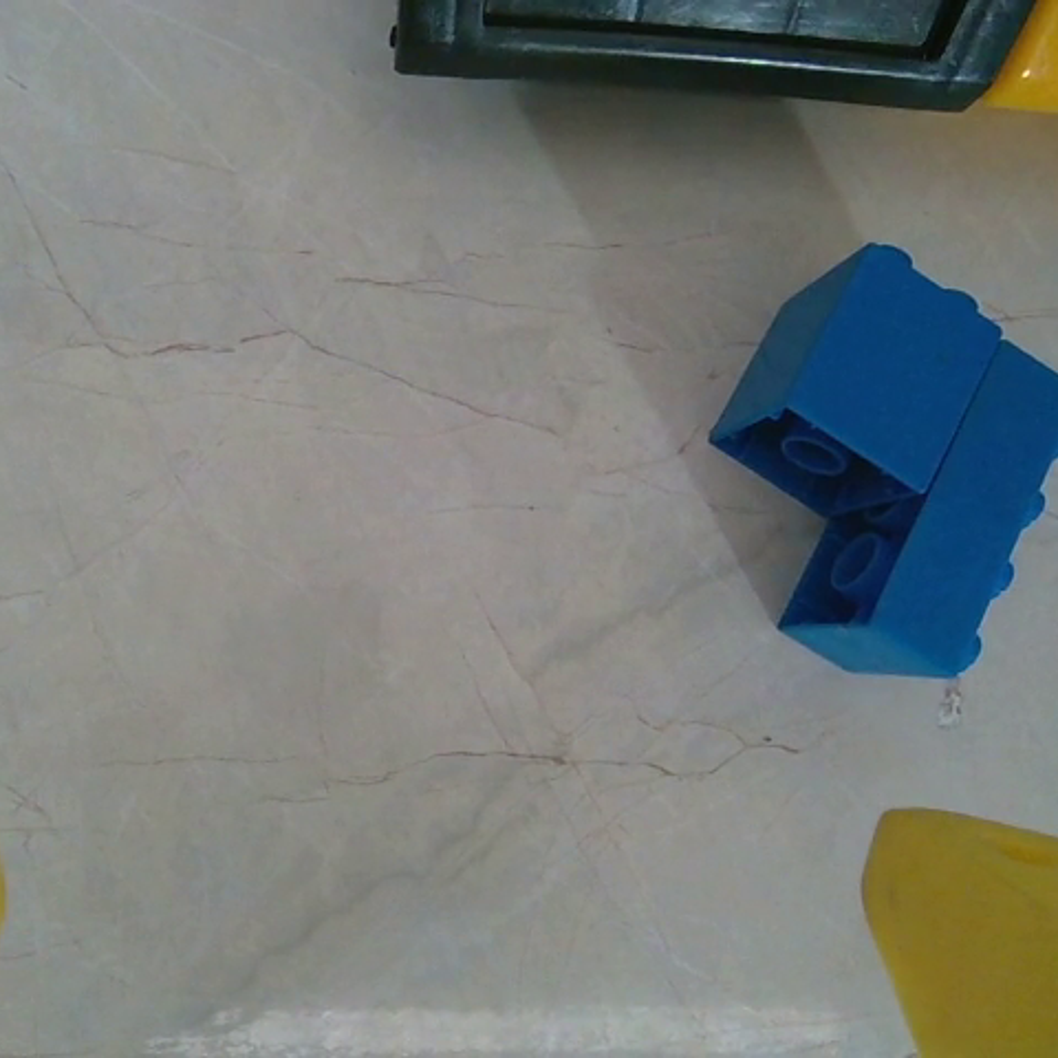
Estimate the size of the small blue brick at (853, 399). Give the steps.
Physical size ≈ 5.0 cm
Edge pixels: (798, 499), (923, 276)
Size in pixels = √((923 − 798)² + (499 − 276)²) = 256 px
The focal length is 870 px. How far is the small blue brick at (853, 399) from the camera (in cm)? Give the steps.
Depth = focal length × physical size / size in pixels = 870 × 5.0 / 256 = 17.0 cm
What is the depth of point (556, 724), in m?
0.175
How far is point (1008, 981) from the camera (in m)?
0.072
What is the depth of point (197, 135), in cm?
18.0
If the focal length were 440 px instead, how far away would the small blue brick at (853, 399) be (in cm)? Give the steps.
Depth = focal length × physical size / size in pixels = 440 × 5.0 / 256 = 8.6 cm
